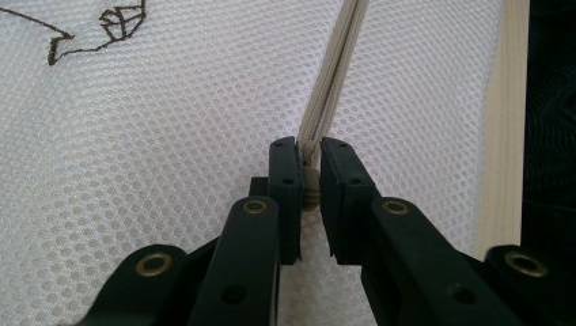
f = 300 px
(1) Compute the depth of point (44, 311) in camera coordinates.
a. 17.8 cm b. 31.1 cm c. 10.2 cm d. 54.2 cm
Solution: c.
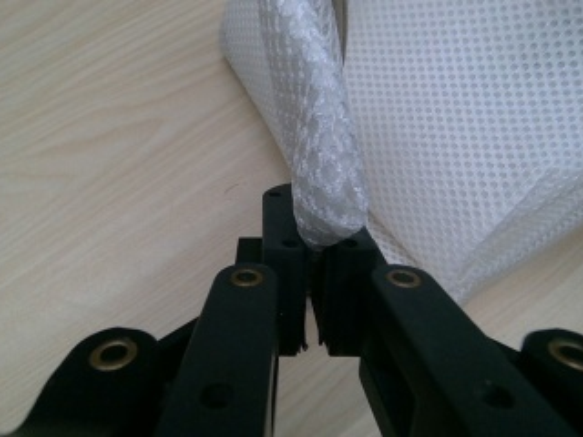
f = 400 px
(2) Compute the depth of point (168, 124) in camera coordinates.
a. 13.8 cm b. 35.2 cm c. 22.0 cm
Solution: c.
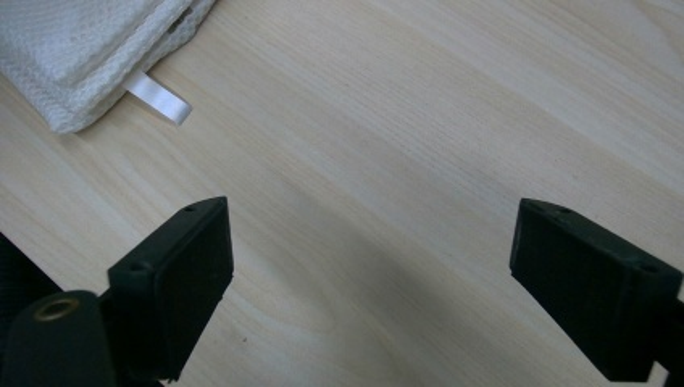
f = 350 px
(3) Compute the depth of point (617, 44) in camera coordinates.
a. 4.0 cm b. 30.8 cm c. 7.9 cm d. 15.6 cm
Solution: d.
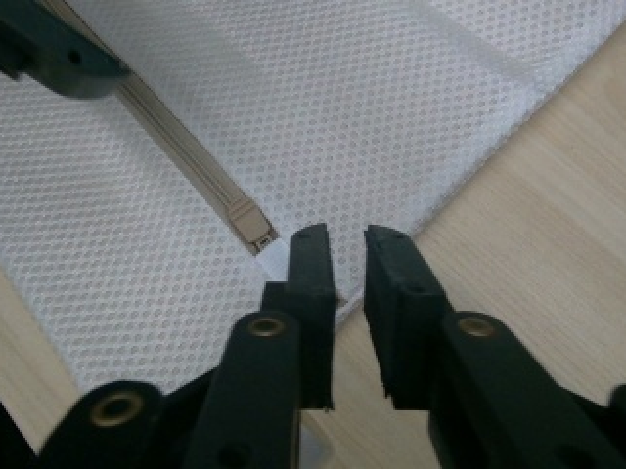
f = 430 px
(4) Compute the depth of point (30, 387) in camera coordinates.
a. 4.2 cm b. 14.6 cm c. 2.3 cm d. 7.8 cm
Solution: b.
